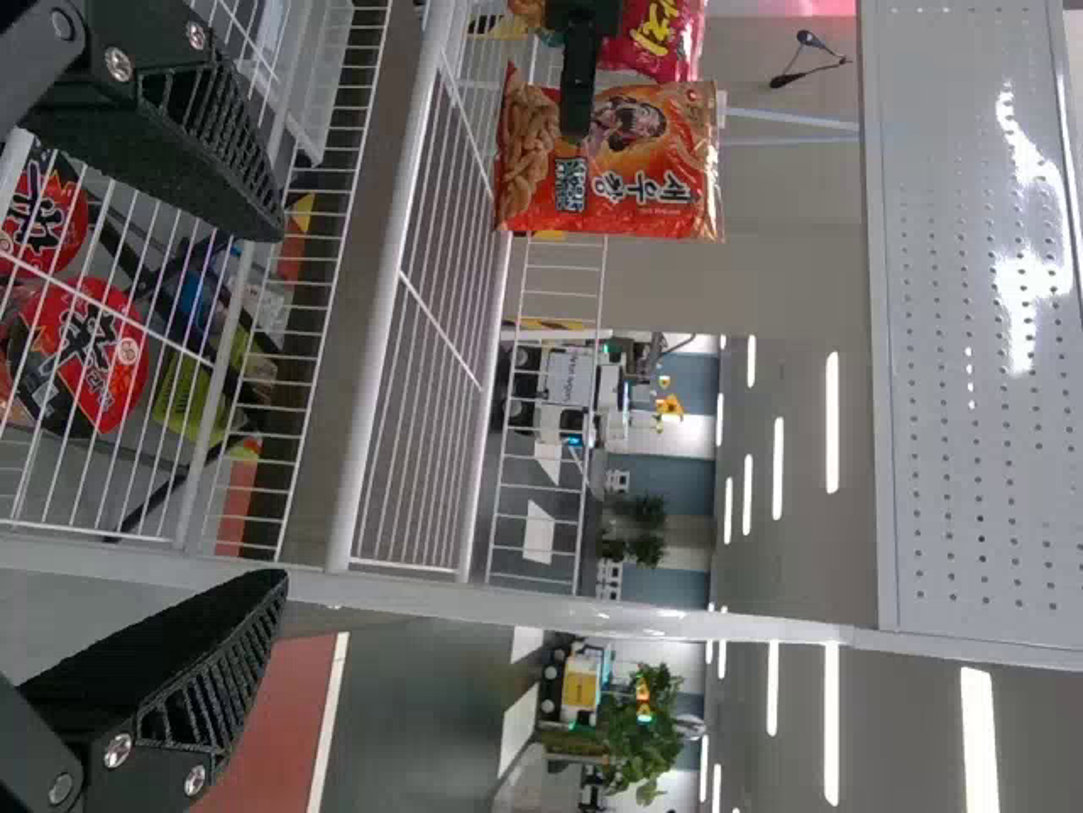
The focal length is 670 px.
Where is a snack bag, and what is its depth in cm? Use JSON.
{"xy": [640, 176], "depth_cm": 61.2}
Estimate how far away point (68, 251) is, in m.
0.651
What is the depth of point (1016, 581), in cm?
52.9
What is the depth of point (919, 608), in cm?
52.6
